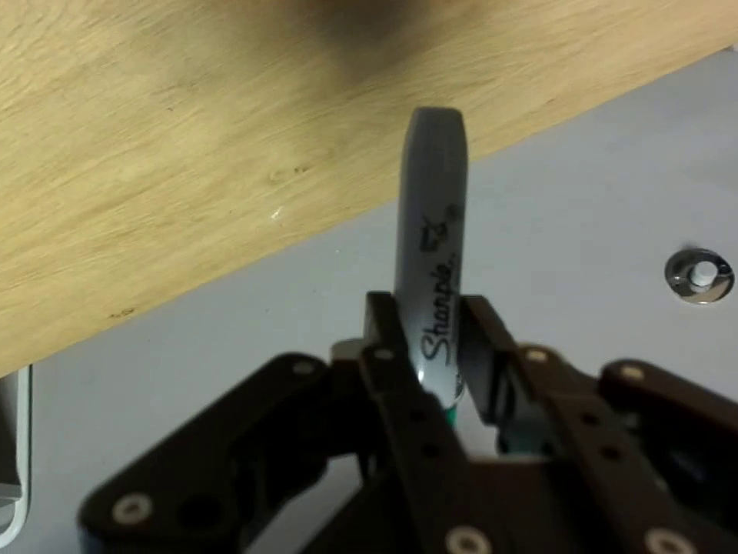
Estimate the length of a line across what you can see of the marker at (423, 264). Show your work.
True span ≈ 1.8 cm
Edge pixels: (396, 264), (461, 265)
Span in pixels = √((461 − 396)² + (265 − 264)²) = 65 px
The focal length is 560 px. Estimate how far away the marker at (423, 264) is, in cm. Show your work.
Depth = focal length × true span ÷ span in pixels = 560 × 1.8 ÷ 65 = 15.5 cm
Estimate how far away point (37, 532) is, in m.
0.978
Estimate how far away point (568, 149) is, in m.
0.789
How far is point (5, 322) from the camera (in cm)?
53.2
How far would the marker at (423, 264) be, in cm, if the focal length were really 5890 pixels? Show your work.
Depth = focal length × true span ÷ span in pixels = 5890 × 1.8 ÷ 65 = 163.1 cm
